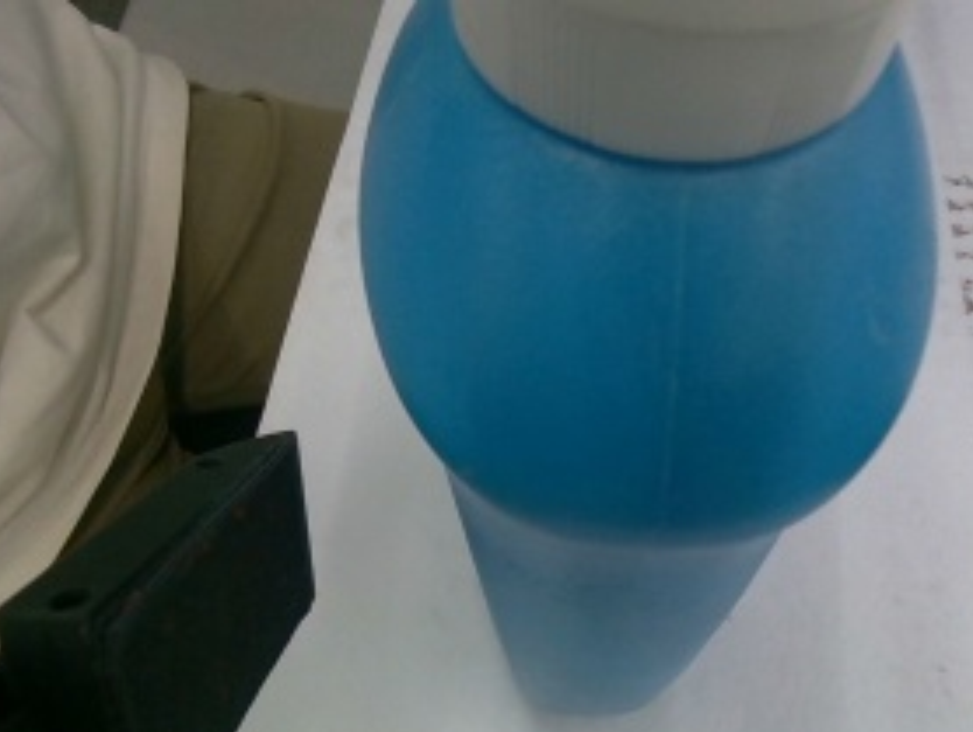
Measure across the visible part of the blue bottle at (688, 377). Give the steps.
Real size ≈ 4.4 cm
Edges: (381, 342), (902, 403)
Size in the image = √((902 − 381)² + (403 − 342)²) = 525 px
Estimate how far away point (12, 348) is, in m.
0.280
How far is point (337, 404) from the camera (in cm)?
23.6
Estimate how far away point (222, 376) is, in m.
0.391
